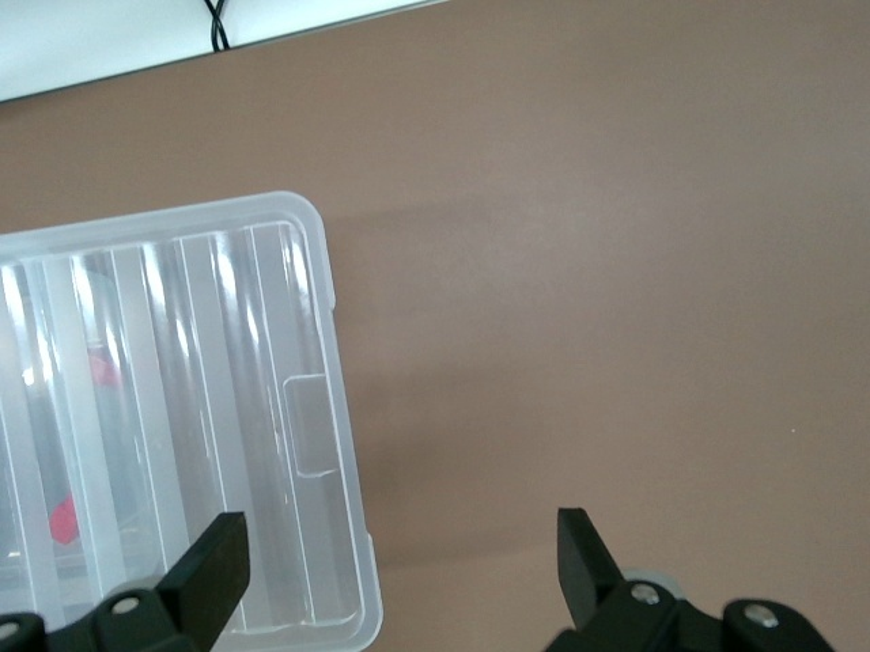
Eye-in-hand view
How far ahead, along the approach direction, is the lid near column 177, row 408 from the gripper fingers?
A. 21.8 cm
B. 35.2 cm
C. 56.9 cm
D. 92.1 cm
B. 35.2 cm
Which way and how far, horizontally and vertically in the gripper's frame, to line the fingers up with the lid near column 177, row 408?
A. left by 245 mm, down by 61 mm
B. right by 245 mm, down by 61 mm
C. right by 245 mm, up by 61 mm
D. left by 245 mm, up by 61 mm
A. left by 245 mm, down by 61 mm
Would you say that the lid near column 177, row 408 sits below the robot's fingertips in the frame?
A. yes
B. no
B. no
